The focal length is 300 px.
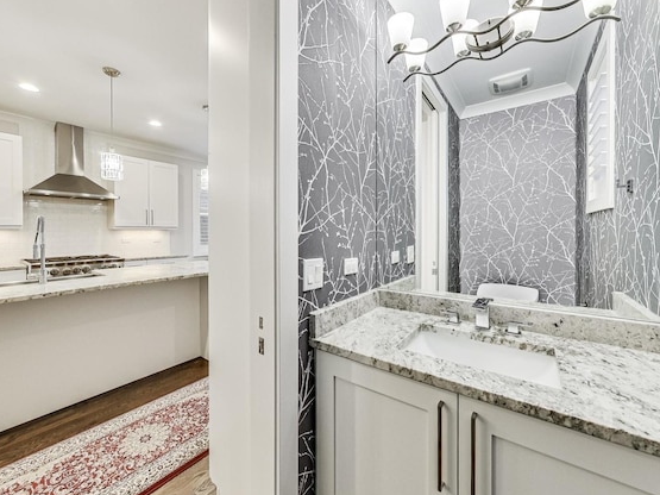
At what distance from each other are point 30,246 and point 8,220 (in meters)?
0.50

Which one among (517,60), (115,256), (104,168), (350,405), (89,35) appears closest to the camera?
(350,405)

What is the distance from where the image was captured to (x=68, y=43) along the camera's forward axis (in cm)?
223

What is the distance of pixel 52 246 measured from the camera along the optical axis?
12.7 ft

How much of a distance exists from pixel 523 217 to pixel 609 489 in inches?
36.3

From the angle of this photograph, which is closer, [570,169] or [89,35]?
[570,169]

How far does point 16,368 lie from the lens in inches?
71.3

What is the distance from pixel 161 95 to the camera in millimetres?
3152

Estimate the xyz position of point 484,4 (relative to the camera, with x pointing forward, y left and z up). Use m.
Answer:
(1.33, -0.66, 1.05)

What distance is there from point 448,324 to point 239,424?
95 centimetres

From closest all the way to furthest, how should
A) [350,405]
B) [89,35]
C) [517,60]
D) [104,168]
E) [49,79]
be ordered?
1. [350,405]
2. [517,60]
3. [89,35]
4. [49,79]
5. [104,168]

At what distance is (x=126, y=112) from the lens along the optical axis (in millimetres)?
3559

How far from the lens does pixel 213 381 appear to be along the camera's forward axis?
132 cm

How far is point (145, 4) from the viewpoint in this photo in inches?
74.0

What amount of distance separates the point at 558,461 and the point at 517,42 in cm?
146

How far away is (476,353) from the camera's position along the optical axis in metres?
1.20

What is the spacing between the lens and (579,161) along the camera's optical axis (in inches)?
46.7

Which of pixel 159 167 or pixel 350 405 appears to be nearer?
pixel 350 405

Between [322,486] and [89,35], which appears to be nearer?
[322,486]

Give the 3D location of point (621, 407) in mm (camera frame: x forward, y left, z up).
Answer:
(702, -648, -357)

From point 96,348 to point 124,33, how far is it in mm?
2334

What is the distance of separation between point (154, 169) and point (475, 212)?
16.0ft

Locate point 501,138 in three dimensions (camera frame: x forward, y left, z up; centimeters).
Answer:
(135, -74, 47)
